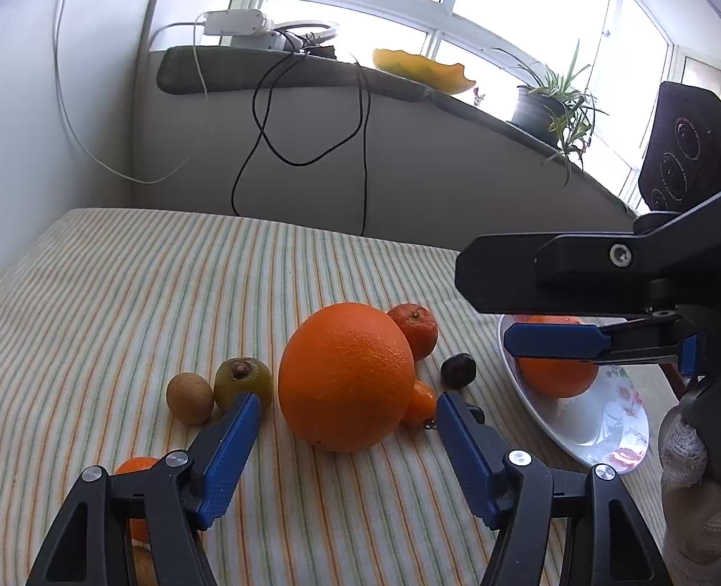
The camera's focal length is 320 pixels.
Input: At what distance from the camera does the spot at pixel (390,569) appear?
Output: about 9.9 centimeters
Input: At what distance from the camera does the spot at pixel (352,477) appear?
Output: about 13.4 centimeters
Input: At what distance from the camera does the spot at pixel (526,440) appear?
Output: about 17.7 centimeters
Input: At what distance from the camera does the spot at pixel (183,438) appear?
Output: about 12.5 centimeters
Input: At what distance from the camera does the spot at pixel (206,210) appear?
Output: about 47.7 centimeters
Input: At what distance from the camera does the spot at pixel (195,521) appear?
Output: about 5.3 centimeters
